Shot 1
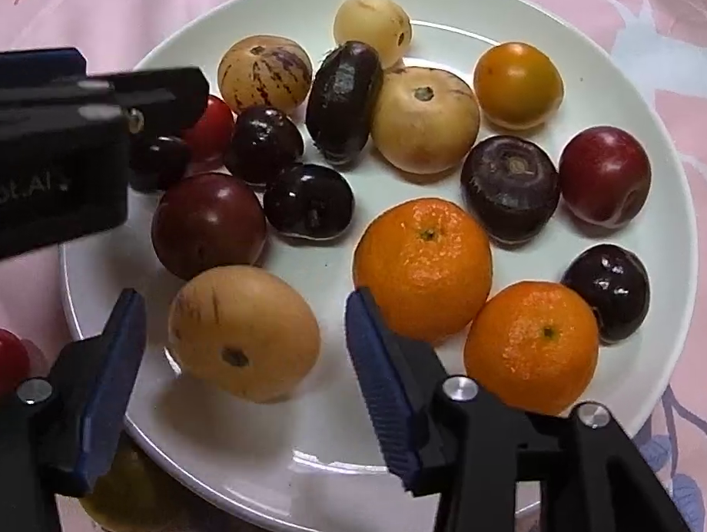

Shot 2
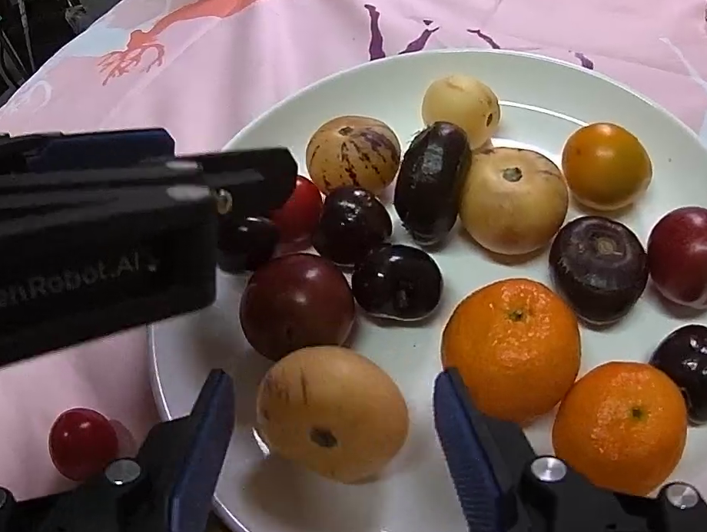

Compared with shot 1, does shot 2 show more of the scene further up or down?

up

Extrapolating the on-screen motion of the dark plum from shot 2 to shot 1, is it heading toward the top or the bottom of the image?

the top

